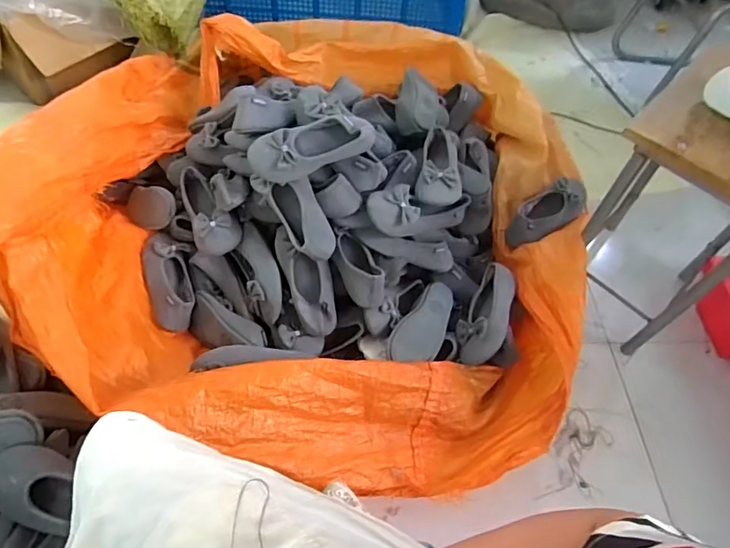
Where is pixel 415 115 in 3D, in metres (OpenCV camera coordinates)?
(0.118, -0.365, 1.138)

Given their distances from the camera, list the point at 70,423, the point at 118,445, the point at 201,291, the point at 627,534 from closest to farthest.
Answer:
the point at 627,534, the point at 118,445, the point at 70,423, the point at 201,291

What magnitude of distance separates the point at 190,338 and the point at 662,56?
213.2 centimetres

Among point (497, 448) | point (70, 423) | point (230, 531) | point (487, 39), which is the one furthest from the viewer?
point (487, 39)

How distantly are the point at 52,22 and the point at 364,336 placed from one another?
3.707ft

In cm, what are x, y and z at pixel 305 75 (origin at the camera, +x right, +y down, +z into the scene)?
(-16.0, -53.5, 133.4)

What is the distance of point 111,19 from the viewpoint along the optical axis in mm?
1292

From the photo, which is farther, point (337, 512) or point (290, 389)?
point (290, 389)

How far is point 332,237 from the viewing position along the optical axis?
3.140ft

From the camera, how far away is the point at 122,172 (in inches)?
42.31

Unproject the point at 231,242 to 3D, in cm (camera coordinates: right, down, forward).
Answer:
(-27.3, -6.5, 100.8)

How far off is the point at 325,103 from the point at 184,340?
1.823ft

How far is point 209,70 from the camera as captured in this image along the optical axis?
1.244 m

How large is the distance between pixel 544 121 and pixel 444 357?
0.650 m

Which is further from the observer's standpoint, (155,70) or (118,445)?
(155,70)

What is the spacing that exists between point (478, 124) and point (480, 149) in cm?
22.5

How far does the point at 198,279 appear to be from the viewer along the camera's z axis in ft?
3.538

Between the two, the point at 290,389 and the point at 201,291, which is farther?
the point at 201,291

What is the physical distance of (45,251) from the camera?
841 mm

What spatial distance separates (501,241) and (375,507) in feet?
2.099

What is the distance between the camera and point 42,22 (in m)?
1.248

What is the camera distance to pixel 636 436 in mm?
1030

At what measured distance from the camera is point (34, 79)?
4.354 ft
